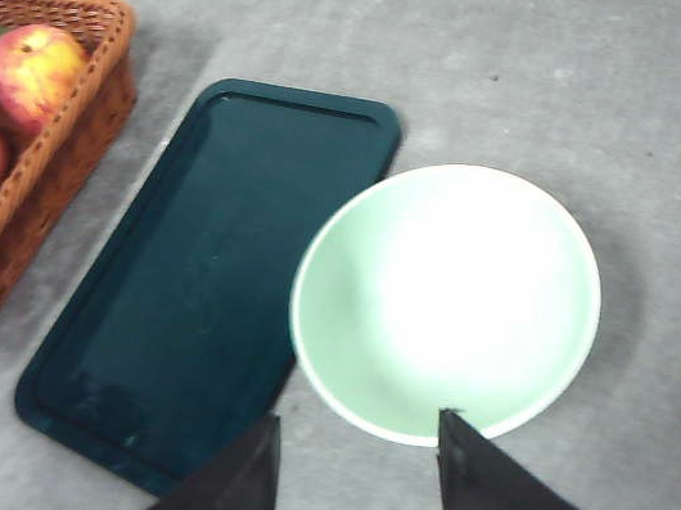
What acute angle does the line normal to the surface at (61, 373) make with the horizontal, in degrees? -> 89
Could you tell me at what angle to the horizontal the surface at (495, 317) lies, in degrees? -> 1
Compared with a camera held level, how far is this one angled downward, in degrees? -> 57
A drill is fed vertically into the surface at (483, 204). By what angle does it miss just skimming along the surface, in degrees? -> 21
